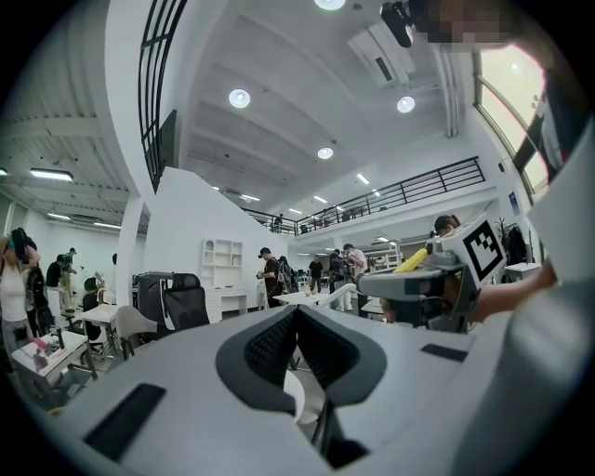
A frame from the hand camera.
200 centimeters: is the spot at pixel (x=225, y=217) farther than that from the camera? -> Yep.
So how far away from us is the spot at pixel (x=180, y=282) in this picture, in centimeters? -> 113.5 centimeters.
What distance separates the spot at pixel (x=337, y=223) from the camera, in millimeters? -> 5358 millimeters.
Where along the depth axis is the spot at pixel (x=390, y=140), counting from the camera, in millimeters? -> 4291 millimeters.
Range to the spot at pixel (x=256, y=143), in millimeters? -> 4972 millimeters.
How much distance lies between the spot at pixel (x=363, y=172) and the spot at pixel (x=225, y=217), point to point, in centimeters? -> 640.0 centimeters.
